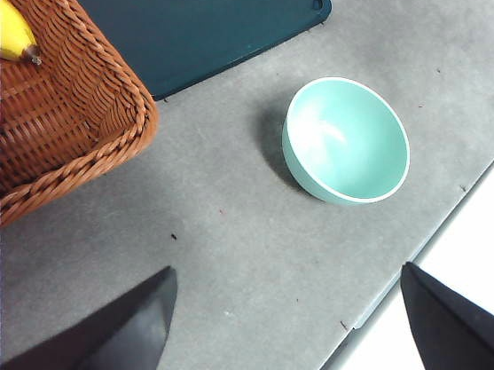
Suppose the banana near 19,45 gets bumped rightward in the photo. Does that move it toward the centre?
A. yes
B. no
A. yes

Would the banana near 19,45 mostly fit inside a crop of the image's left half?
A. yes
B. no
A. yes

